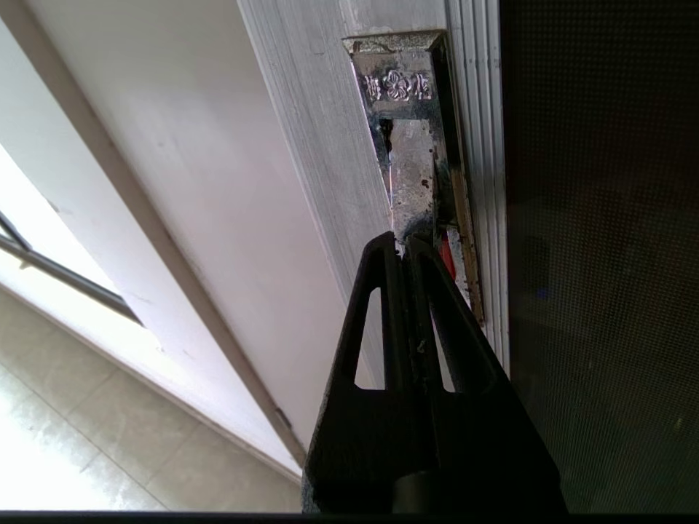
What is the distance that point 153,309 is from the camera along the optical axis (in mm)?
1186

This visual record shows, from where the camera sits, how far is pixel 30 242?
6.252ft

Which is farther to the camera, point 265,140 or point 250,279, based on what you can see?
point 250,279

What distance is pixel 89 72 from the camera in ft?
2.251

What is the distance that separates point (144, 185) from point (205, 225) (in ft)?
0.475

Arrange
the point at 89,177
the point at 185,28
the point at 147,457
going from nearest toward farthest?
the point at 185,28 < the point at 89,177 < the point at 147,457

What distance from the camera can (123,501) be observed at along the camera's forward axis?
1.674 m

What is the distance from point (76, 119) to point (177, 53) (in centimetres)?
32.2

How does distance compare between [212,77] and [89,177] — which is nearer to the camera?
[212,77]

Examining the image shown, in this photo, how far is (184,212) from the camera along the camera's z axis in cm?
79.9

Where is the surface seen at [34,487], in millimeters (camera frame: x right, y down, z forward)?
(-1210, 870, 1832)

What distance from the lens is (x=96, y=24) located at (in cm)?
58.9

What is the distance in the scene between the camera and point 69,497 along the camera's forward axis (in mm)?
1759

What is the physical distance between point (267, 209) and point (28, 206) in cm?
131.2

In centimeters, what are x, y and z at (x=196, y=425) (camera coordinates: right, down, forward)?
(-59.3, 63.4, 183.8)

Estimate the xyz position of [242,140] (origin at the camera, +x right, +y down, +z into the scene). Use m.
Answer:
(-0.128, -0.146, 0.569)

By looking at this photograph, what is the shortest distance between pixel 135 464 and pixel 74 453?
1.012ft

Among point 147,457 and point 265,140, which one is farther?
point 147,457

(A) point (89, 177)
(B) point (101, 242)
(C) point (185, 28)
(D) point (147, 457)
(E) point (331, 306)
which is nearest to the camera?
(C) point (185, 28)

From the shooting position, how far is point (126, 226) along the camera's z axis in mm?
914

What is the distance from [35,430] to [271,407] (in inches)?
56.11

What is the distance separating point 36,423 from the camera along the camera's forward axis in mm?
2065

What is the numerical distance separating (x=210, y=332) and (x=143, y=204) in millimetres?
323
